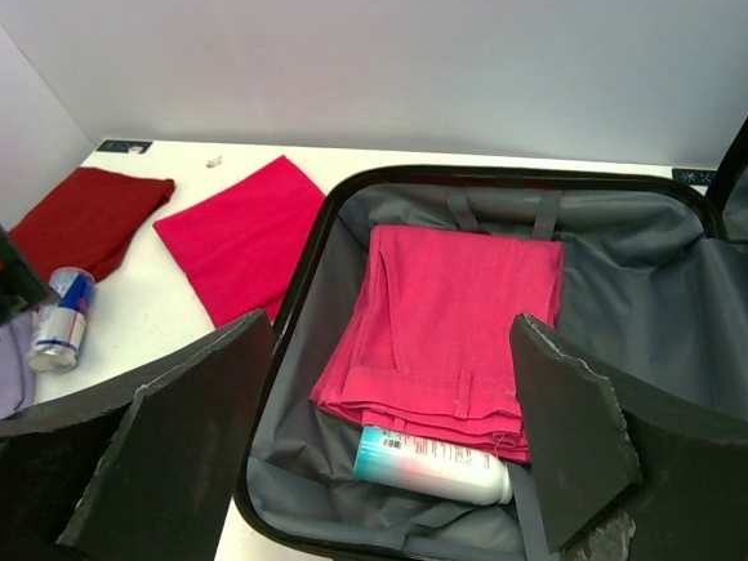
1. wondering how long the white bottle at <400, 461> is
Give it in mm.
134 millimeters
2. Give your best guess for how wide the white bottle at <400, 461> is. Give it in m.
0.043 meters
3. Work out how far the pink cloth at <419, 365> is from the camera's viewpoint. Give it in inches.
19.9 inches
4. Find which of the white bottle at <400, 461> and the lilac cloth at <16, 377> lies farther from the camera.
The lilac cloth
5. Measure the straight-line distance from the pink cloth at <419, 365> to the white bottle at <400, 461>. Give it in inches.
4.1 inches
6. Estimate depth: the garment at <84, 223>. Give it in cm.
77.0 centimeters
